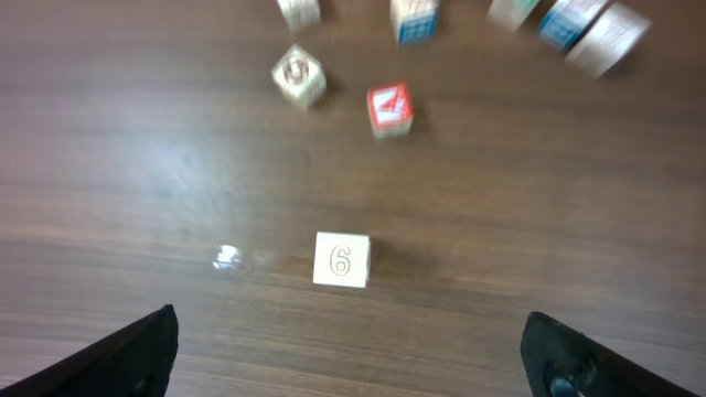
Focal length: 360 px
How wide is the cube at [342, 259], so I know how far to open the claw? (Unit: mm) 31 mm.
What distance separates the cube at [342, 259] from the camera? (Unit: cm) 20.4 cm.
